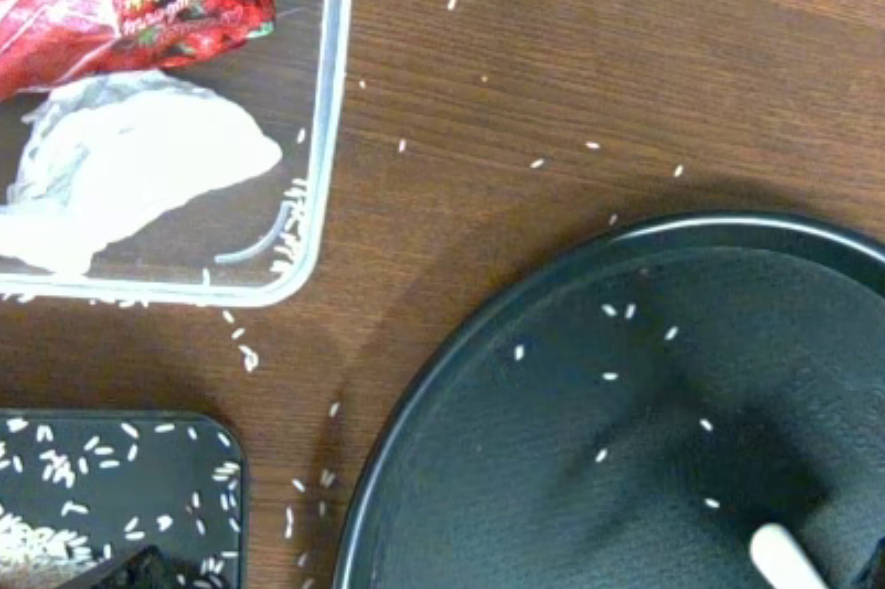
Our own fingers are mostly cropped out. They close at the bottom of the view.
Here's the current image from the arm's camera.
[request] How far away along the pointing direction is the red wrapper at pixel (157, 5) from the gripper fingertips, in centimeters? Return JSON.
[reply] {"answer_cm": 24.0}
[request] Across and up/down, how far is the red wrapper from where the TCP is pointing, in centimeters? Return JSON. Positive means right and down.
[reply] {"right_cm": -14.6, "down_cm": -6.3}
